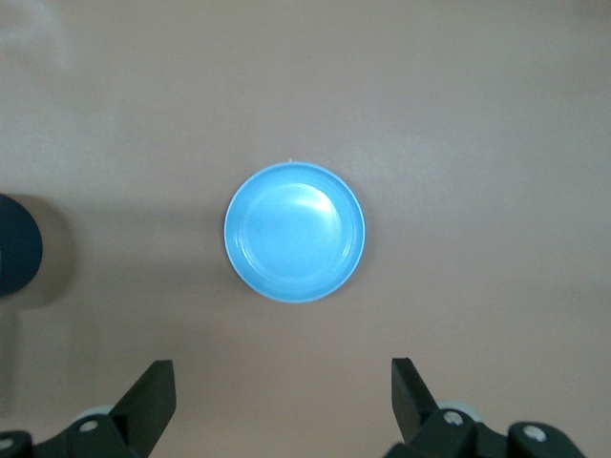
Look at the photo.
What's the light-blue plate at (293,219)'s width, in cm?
Approximately 19.8cm
